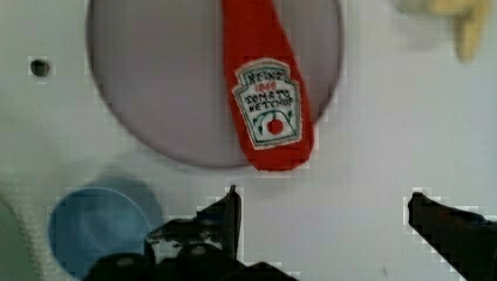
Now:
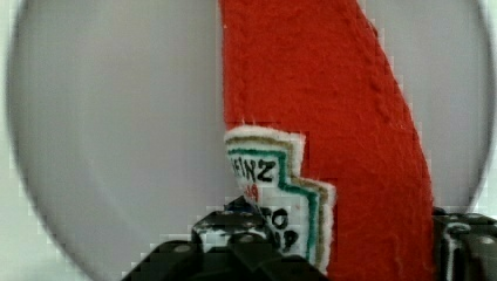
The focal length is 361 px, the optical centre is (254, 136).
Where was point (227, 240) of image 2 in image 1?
on the gripper
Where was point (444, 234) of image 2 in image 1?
on the gripper
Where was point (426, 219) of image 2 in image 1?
moved
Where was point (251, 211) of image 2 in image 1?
on the gripper
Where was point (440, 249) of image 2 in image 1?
on the gripper
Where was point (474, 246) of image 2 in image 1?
on the gripper
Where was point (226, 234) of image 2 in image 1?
on the gripper
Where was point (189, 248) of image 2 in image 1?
on the gripper
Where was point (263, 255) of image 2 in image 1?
on the gripper
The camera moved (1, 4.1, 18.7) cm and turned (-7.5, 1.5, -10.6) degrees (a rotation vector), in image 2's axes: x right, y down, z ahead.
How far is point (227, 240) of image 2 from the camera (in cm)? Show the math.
In image 1: it moves with the camera, so can't triangulate
Depth ≈ 10.9 cm
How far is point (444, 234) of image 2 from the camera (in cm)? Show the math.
In image 1: it moves with the camera, so can't triangulate
Depth ≈ 13.2 cm
